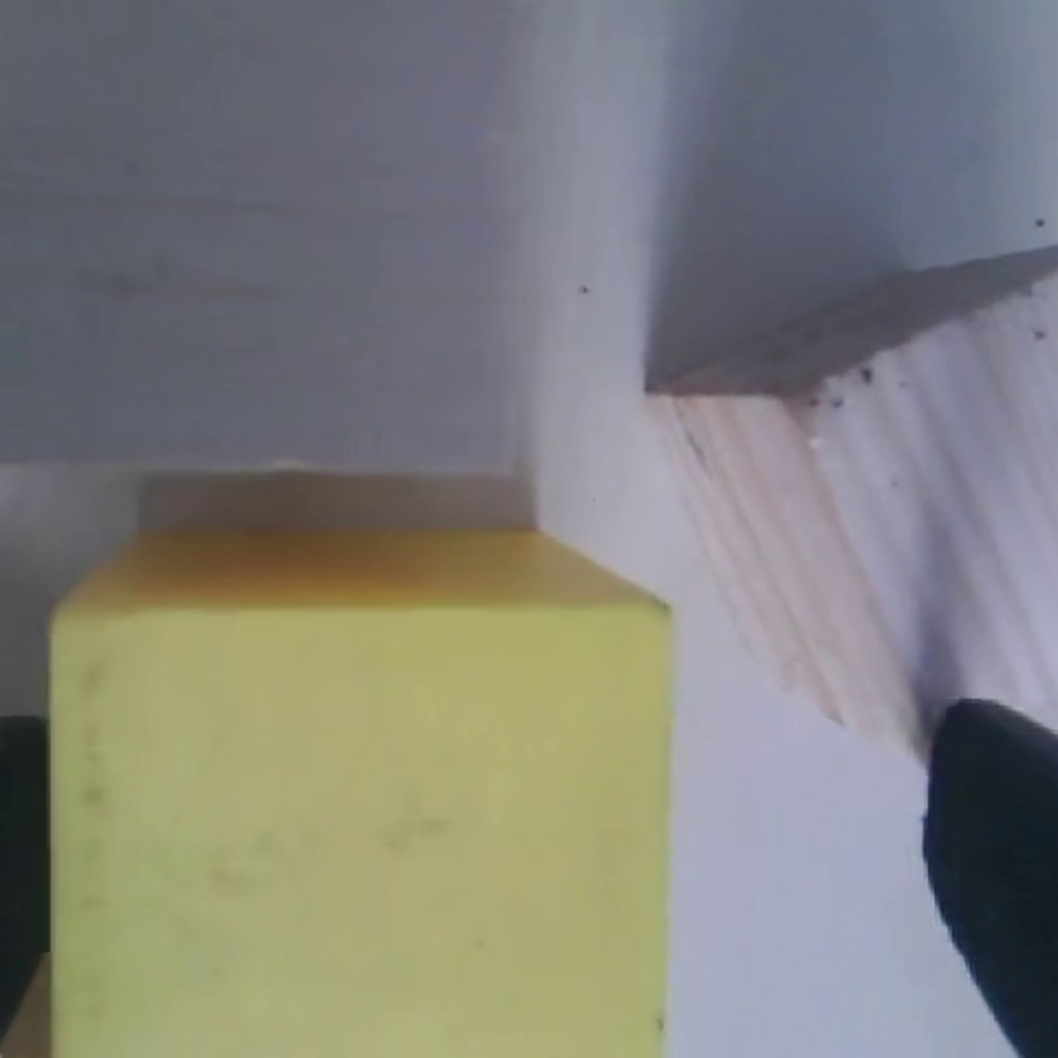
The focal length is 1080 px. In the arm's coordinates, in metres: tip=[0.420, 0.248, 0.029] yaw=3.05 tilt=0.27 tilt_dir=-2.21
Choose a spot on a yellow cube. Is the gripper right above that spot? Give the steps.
Yellow cube: at (358, 807)
Spot straight below the gripper: (498, 791)
Offset right in the picture ≈ -0.016 m
Offset up in the picture ≈ 0.005 m
Picture right, in the arm's axes = (cos(yaw), sin(yaw)) = (cos(3.05), sin(3.05)) = (-0.996, 0.091)
Picture up, in the arm's axes = (-sin(yaw), cos(yaw)) = (-0.091, -0.996)
Move = offset right * picture right + offset up * picture up = -0.016 * (-0.996, 0.091) + 0.005 * (-0.091, -0.996) = (0.015, -0.006) m
New position = tip + move = (0.420, 0.248) + (0.015, -0.006) = (0.435, 0.242) m
Distance to move = sqrt(0.015^2 + (-0.006)^2) = 0.016 m
Lined up (within 0.02 m)? 0.016 < 0.02, so yes
